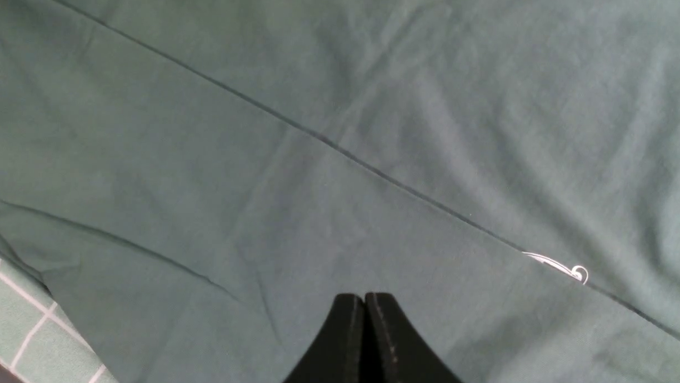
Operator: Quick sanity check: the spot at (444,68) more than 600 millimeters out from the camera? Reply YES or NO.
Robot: NO
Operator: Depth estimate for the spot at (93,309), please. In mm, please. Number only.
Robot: 301
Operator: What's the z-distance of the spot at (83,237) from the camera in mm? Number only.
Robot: 310
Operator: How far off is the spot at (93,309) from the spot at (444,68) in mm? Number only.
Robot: 251
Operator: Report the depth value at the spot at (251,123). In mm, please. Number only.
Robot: 300
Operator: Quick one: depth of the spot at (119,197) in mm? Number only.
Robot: 311
